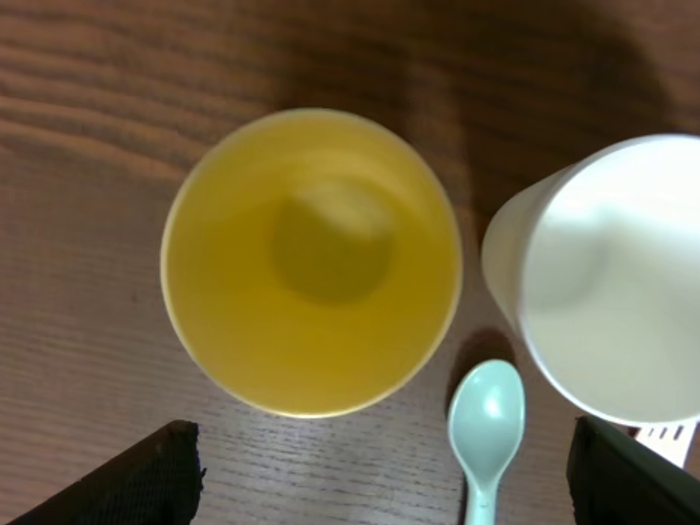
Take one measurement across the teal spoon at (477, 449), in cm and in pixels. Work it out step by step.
Real size ≈ 2.9 cm
Endpoints: (452, 449), (518, 449)
Size in the image = 518 - 452 = 66 px
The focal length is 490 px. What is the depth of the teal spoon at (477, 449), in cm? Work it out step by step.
Distance from the camera = focal length × real size / size in the image = 490 × 2.9 / 66 = 21.5 cm
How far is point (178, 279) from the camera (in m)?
0.12
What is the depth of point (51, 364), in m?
0.21
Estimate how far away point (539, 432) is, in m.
0.22
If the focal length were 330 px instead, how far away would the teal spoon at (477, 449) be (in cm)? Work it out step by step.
Distance from the camera = focal length × real size / size in the image = 330 × 2.9 / 66 = 14.5 cm
